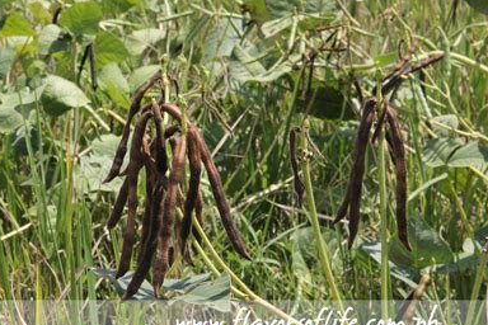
Camera distance of the green leaf near [455, 154] in centimeters? Digits only.
Answer: 125.5
how long is the brown seed pod near [132, 192]
[centimeters] Digits only.
Answer: 9.0
